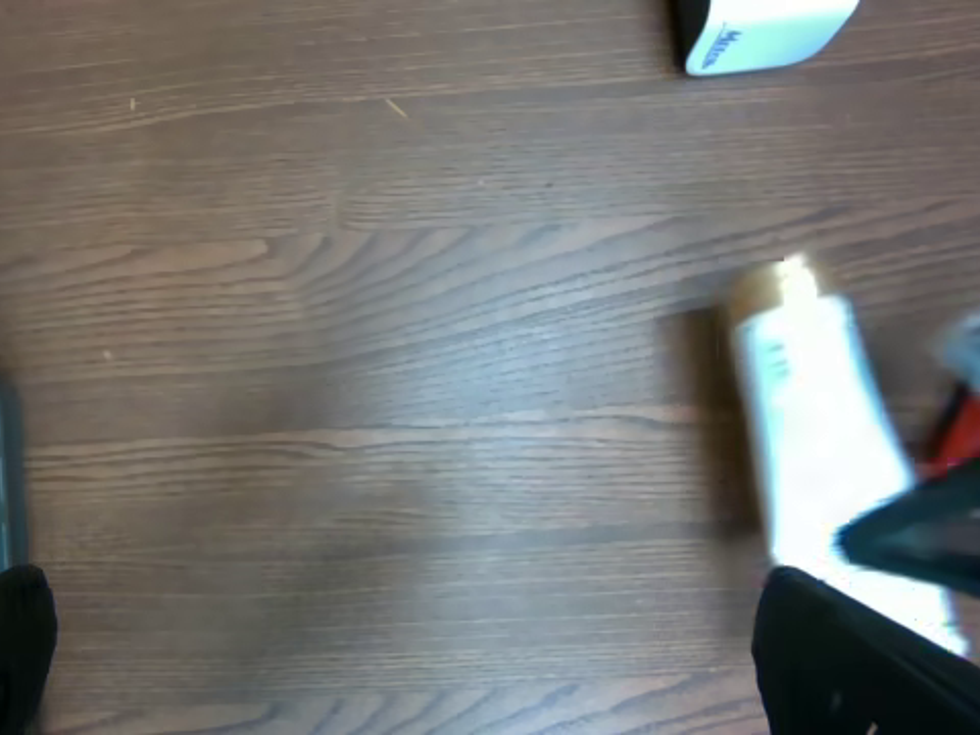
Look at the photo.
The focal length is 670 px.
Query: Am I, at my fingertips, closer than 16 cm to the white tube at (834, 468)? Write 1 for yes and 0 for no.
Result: 0
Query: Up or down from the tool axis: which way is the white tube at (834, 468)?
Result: down
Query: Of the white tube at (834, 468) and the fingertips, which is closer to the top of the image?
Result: the white tube at (834, 468)
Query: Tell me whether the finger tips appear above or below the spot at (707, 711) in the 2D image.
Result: above
